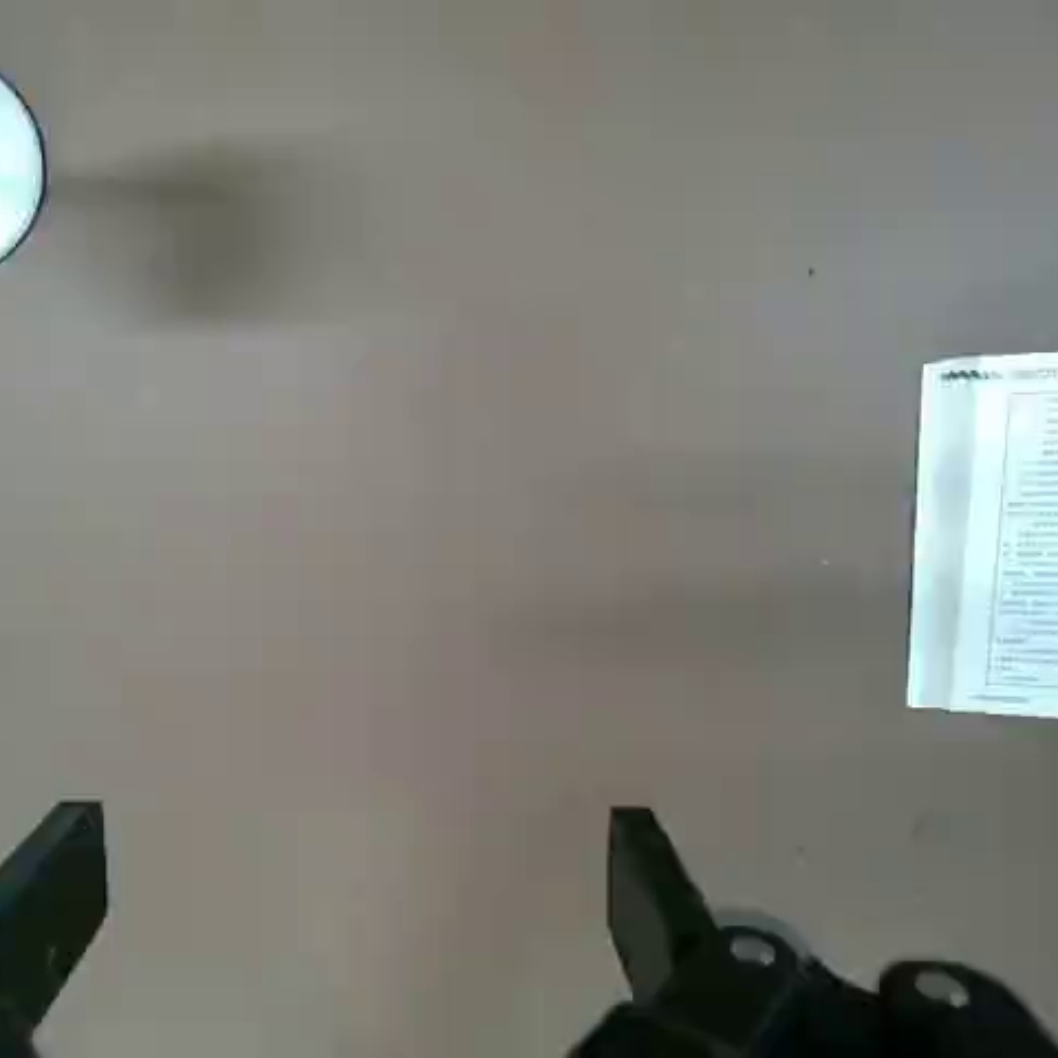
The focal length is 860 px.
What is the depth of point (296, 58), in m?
0.55
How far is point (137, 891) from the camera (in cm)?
64.8
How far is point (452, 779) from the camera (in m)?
0.62
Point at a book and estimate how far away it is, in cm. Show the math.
Position in the image: (1023, 536)
Opposite edges: (1007, 355), (1007, 715)
Span in pixels = 715 - 355 = 360 px
True span ≈ 24.8 cm
Depth = focal length × true span / span in pixels = 860 × 24.8 / 360 = 59.2 cm
